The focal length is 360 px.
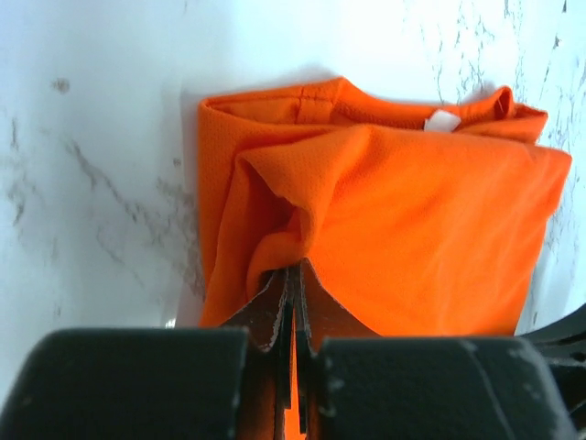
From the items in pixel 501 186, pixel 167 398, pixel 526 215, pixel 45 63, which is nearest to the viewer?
pixel 167 398

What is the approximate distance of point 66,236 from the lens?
4.40 inches

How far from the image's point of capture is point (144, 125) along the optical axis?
118 mm

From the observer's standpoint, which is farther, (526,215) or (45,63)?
(526,215)

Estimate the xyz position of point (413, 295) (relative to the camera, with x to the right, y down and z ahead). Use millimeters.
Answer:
(62, 40, 193)

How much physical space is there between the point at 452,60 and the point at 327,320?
0.183 metres

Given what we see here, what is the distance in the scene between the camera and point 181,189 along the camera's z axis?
0.130 meters

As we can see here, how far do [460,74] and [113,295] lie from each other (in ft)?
0.693

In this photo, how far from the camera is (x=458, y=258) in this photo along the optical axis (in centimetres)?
20.8

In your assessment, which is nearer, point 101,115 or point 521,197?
point 101,115

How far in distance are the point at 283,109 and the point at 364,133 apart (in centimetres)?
3.5

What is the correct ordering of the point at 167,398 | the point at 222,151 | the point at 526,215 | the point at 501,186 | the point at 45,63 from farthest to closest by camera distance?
1. the point at 526,215
2. the point at 501,186
3. the point at 222,151
4. the point at 45,63
5. the point at 167,398

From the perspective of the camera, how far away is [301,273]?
12.3 cm

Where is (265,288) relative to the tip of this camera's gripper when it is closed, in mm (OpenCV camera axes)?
(-8, 1, -42)

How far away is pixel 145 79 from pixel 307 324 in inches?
3.66

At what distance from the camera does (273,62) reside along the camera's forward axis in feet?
0.458

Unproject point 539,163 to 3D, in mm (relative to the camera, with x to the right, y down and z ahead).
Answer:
(142, -34, 209)

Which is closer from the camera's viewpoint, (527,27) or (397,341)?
(397,341)

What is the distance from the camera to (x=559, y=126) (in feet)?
0.988

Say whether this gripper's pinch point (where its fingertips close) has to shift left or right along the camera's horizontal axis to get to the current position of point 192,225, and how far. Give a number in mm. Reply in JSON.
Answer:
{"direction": "left", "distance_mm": 38}

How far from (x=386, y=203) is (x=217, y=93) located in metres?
0.087

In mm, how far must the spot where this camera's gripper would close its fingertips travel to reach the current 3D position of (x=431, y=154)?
82

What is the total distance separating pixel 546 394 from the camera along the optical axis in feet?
0.100

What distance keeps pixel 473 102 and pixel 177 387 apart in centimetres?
24.2

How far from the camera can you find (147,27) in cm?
11.2

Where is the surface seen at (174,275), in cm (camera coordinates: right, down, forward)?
(-4.7, 2.0, 13.5)

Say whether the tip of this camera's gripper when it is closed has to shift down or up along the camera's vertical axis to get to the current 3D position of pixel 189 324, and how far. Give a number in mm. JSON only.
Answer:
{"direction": "down", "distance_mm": 22}
